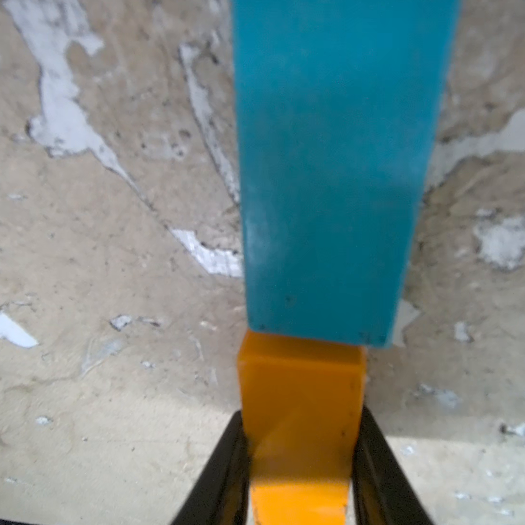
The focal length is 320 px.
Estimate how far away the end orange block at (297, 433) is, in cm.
7.9
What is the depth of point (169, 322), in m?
0.090
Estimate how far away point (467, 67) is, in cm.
5.4
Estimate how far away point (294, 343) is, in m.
0.073
